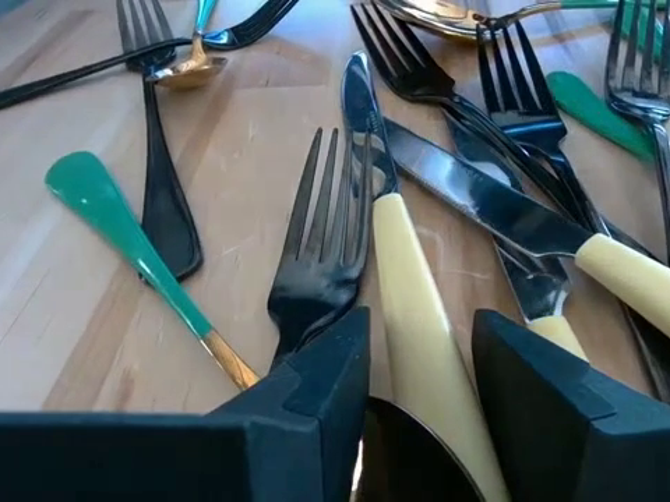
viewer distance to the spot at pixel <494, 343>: 85 millimeters.
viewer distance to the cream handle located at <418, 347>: 100 millimeters.
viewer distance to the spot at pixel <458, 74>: 184 millimeters.
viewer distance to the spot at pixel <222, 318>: 127 millimeters.
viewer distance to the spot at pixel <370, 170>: 151 millimeters.
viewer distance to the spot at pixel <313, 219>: 142 millimeters.
